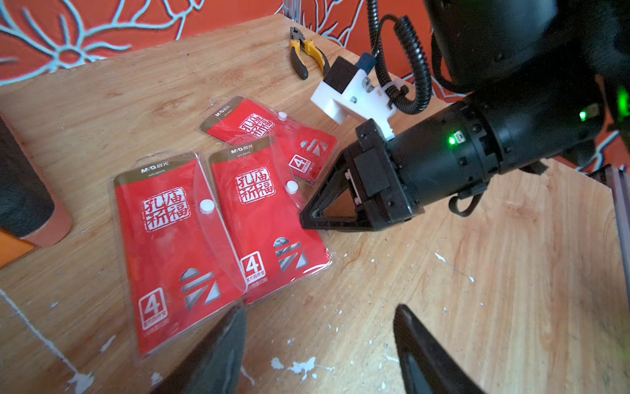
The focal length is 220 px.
[INFO] lateral gap from the jaws to the red packet located at (281, 252): Left: 3cm.
[INFO] the red packet located at (281, 252) depth along approach from fingertips: 9cm.
